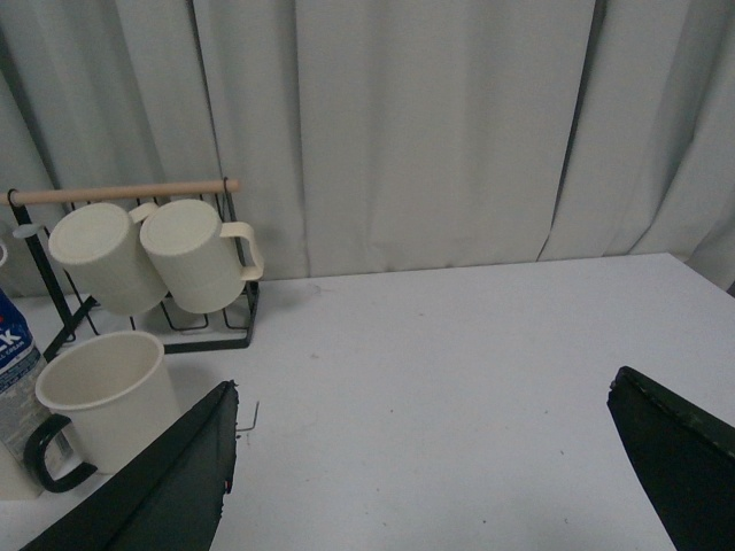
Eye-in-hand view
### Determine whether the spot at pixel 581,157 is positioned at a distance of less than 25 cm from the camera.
no

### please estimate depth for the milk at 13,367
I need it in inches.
12.6 in

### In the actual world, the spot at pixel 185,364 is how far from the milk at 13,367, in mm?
191 mm

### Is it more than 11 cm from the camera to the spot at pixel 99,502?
no

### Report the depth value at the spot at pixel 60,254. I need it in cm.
41.2 cm

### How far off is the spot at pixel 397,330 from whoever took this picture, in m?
0.547 m

